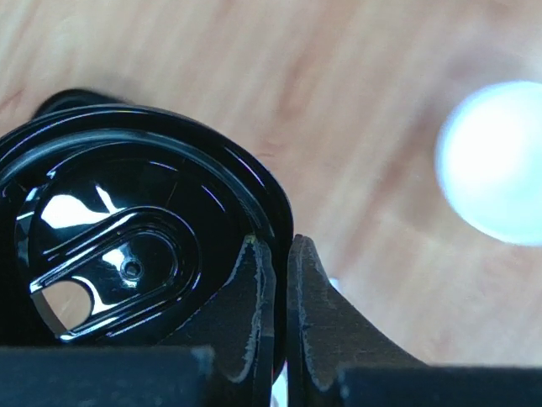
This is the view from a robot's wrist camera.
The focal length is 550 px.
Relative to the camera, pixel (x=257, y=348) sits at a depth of 0.079 m.
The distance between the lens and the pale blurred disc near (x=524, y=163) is 0.300 m.
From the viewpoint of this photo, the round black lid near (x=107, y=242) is 0.151 m away.
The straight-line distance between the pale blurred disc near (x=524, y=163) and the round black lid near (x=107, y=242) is 0.241 m.
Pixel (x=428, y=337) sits 0.405 m from the camera.
